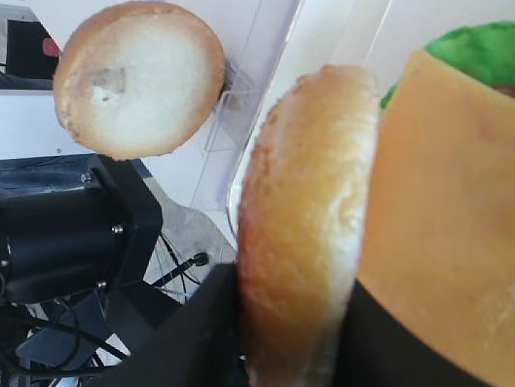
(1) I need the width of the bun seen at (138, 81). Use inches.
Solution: 3.7
